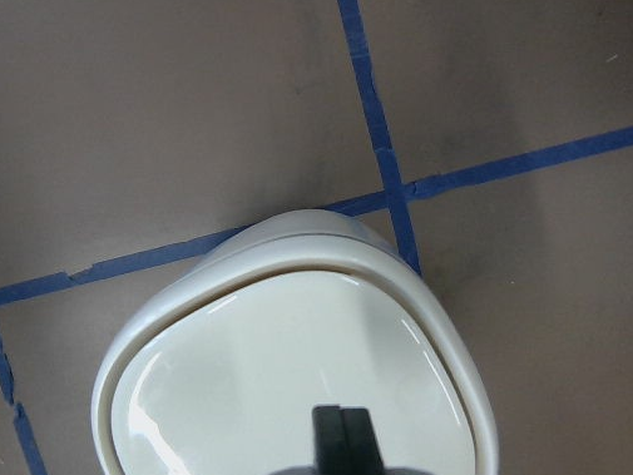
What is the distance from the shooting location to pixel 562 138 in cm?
30.8

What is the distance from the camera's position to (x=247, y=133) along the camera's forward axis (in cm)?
30.8

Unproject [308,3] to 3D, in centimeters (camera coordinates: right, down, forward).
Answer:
(-0.4, -12.1, 29.6)

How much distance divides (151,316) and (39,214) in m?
0.17

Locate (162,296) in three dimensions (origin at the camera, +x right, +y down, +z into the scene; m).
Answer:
(-0.050, 0.019, 0.189)

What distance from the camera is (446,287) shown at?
1.060 ft

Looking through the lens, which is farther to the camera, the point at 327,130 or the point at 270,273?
the point at 327,130

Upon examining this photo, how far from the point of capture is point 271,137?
30.9 centimetres

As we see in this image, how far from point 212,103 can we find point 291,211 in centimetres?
7.1

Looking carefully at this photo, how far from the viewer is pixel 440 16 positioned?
0.30 meters

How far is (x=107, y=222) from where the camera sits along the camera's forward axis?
318 millimetres

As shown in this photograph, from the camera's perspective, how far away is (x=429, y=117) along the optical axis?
306 mm

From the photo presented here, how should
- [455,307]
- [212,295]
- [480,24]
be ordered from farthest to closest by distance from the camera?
[455,307] → [480,24] → [212,295]

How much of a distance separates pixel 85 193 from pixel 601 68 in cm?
28.1

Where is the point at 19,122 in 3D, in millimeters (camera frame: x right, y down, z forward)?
(-161, -62, 308)

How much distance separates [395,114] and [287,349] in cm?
16.5

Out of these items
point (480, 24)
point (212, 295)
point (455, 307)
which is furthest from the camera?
point (455, 307)

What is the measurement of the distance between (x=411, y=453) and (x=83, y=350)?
0.709 ft

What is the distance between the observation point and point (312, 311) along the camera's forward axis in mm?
183

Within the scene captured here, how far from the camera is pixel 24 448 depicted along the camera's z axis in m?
0.34

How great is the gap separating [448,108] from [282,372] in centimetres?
18.1

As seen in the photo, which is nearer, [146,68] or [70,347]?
[146,68]
